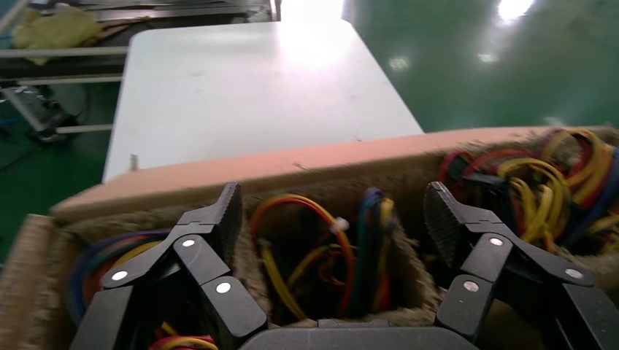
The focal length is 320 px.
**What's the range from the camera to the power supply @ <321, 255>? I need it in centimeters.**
20.2 cm

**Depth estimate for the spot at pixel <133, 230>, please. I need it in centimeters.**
18.6 cm

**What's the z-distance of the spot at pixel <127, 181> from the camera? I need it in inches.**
8.2 in

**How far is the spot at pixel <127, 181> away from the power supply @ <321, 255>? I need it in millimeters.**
136 mm

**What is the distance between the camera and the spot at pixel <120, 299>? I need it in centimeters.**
8.1 cm

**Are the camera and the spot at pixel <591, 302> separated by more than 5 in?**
No

